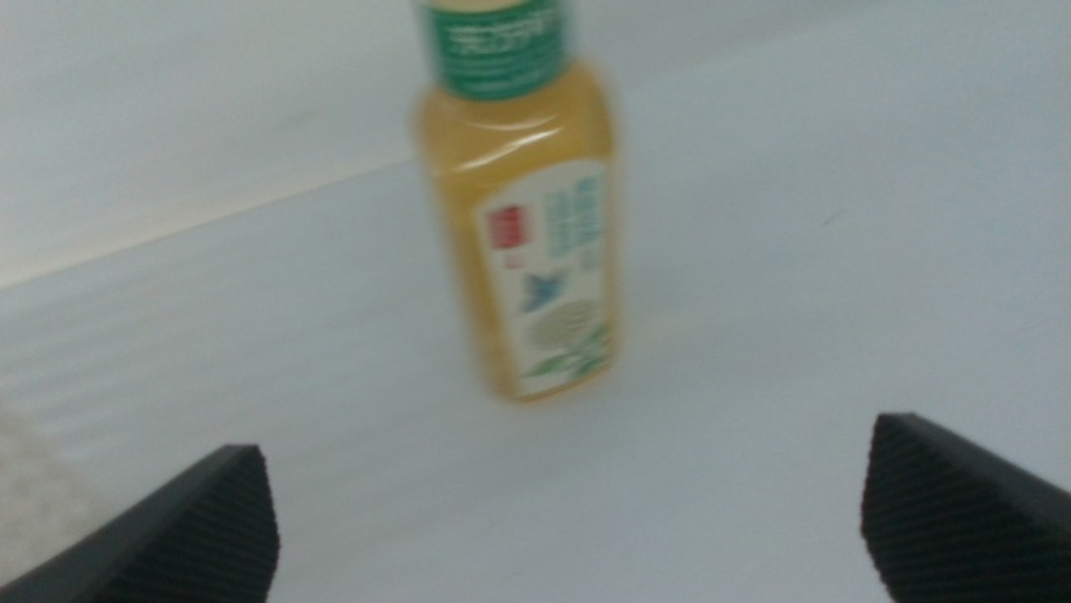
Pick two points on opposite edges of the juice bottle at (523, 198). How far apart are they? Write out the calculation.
Actual size ~ 5.6 cm
Edges: (437, 201), (613, 196)
Apparent size = sqrt((613 - 437)**2 + (201 - 196)**2) = 176 px
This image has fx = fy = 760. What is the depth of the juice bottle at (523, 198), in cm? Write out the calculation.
Depth = focal length * actual size / apparent size = 760 * 5.6 / 176 = 24.2 cm
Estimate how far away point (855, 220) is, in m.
0.378
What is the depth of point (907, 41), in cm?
46.1
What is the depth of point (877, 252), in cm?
36.3
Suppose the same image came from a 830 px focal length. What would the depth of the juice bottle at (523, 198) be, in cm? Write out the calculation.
Depth = focal length * actual size / apparent size = 830 * 5.6 / 176 = 26.4 cm
